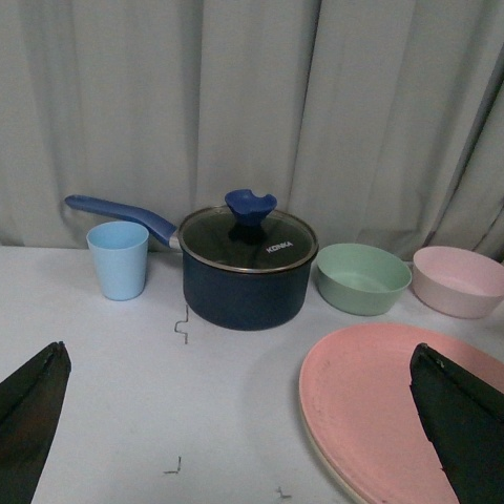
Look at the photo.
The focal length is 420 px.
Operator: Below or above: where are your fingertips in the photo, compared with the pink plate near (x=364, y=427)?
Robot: Above.
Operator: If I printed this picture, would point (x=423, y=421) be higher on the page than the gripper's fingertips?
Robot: No.
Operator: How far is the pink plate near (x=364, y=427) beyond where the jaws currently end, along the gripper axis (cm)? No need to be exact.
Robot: 17 cm.
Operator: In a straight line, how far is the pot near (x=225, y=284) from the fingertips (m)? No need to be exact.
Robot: 0.37 m.
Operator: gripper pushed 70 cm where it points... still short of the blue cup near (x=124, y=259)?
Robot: No.
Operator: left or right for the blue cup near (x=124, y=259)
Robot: Left.
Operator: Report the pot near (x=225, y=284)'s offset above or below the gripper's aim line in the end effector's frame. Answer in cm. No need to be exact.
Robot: Down by 19 cm.
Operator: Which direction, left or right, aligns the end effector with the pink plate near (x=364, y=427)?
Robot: Right.
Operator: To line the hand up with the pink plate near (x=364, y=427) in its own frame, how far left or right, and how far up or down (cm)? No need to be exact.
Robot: Right by 15 cm; down by 25 cm.
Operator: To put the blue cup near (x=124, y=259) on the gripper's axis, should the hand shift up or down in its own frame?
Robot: Down.
